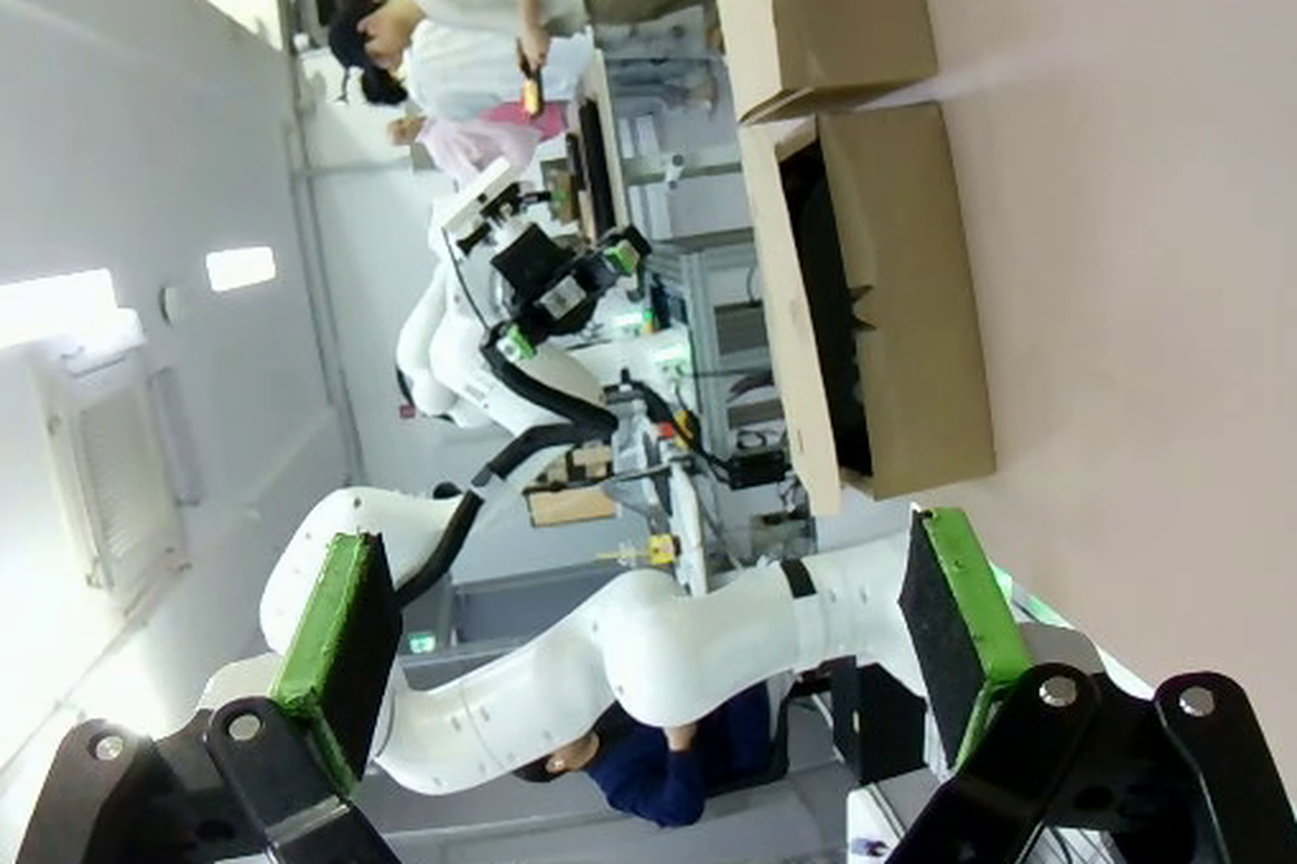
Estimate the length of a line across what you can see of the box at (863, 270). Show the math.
Real span ~ 24.3 cm
Edges: (839, 114), (898, 494)
Span in pixels = sqrt((898 - 839)**2 + (494 - 114)**2) = 385 px
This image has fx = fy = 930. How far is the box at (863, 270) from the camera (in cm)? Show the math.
Distance from the camera = focal length * real span / span in pixels = 930 * 24.3 / 385 = 58.7 cm
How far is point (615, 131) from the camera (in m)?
2.202
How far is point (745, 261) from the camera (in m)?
2.384
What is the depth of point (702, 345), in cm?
229.2
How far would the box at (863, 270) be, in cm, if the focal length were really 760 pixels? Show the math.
Distance from the camera = focal length * real span / span in pixels = 760 * 24.3 / 385 = 48.0 cm
